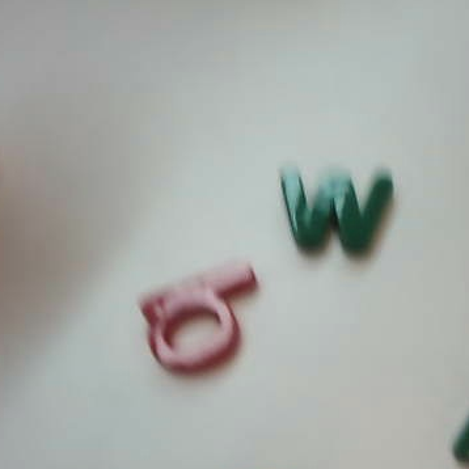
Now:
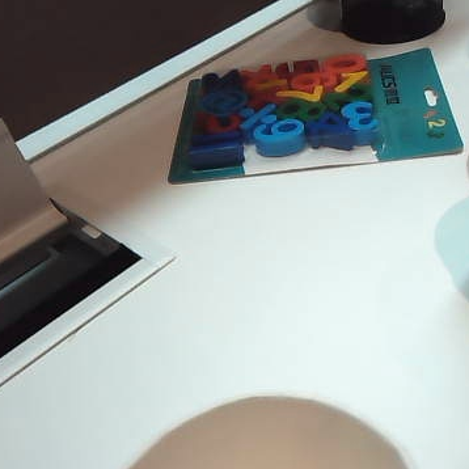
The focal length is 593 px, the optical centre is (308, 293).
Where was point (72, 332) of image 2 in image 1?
out of view
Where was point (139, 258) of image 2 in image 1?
out of view
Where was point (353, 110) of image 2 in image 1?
out of view
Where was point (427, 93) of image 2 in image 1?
out of view
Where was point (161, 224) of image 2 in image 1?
out of view
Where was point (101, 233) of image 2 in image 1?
out of view
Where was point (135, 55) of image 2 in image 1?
out of view
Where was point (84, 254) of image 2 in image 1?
out of view
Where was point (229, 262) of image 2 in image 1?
out of view
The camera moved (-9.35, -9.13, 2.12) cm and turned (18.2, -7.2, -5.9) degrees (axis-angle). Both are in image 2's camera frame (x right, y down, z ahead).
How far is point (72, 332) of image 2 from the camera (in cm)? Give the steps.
Match in image 1: out of view, so can't triangulate
Depth ≈ 28.5 cm
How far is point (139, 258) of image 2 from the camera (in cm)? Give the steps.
Match in image 1: out of view, so can't triangulate
Depth ≈ 31.6 cm
